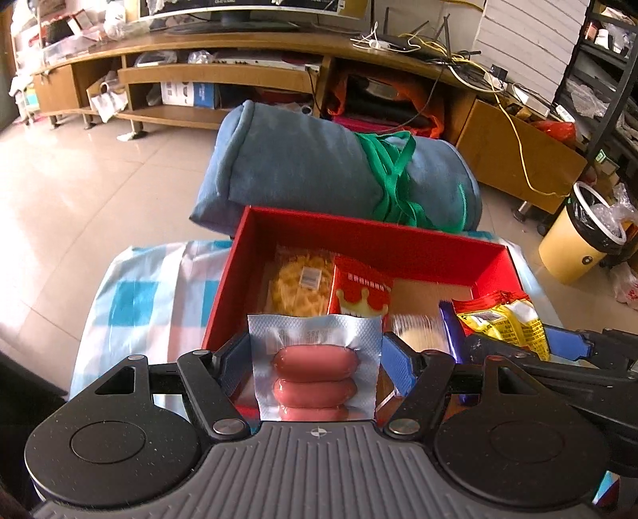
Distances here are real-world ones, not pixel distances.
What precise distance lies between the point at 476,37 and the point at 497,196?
605 millimetres

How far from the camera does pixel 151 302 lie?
269mm

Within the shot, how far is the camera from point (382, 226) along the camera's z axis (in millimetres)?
276

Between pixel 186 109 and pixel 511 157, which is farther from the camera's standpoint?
pixel 186 109

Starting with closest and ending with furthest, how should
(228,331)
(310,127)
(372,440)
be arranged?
(372,440)
(228,331)
(310,127)

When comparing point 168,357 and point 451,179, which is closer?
point 168,357

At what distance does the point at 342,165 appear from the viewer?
326 millimetres

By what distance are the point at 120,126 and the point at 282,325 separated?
4.342 feet

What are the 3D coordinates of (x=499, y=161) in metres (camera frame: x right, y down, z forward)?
(0.507, -0.304, 0.686)

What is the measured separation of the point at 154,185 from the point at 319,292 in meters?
0.749

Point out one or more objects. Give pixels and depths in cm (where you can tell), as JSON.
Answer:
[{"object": "crown", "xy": [361, 292], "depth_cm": 24.1}, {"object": "packet", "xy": [503, 323], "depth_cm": 15.1}, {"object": "yellow bin", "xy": [578, 244]}, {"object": "rolled blue blanket", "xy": [302, 168], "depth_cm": 30.0}, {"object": "red box", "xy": [359, 236], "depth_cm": 28.5}]

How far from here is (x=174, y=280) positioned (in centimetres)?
28.5

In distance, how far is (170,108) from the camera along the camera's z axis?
825 mm

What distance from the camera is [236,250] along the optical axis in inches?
9.49

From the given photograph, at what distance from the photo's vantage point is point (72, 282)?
53.6 centimetres

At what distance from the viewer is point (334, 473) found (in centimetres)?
4.7

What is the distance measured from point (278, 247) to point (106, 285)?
20.3 centimetres

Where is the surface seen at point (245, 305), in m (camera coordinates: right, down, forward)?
(-0.067, 0.032, 0.267)
